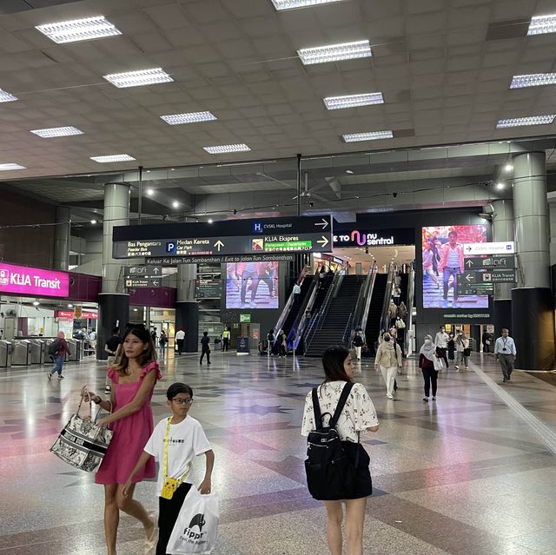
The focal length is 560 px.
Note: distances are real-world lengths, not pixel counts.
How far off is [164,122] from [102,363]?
14.5 meters

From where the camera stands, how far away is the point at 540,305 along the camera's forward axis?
19406 mm

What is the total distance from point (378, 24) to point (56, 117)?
6512 millimetres

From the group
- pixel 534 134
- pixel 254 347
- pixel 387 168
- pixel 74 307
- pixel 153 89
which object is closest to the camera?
pixel 153 89

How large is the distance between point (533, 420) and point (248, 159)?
8498 mm

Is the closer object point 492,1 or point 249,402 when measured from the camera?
point 492,1

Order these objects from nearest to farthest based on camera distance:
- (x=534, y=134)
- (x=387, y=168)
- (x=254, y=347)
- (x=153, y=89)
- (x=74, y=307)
1. (x=153, y=89)
2. (x=534, y=134)
3. (x=387, y=168)
4. (x=74, y=307)
5. (x=254, y=347)

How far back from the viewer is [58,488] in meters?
5.05

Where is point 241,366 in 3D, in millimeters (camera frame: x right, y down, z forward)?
(-1420, 3491, 21922)

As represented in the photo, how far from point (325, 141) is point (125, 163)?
205 inches

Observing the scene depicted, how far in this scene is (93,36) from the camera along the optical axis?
7.86m

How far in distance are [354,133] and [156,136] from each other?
421cm

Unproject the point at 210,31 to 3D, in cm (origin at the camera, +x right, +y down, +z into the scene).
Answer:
(-93, -339, 767)

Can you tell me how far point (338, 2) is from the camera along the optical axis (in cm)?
700

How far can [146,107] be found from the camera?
10320mm

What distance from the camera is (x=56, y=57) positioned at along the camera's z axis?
27.6 feet

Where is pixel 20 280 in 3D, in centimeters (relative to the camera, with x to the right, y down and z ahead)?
(-1025, 10, 2214)

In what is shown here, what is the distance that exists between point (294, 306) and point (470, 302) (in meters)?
9.65

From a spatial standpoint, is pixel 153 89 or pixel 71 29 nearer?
pixel 71 29

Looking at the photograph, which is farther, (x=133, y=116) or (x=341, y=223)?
(x=341, y=223)

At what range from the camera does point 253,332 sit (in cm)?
3512

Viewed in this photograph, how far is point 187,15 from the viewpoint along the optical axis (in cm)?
726

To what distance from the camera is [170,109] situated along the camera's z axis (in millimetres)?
10477
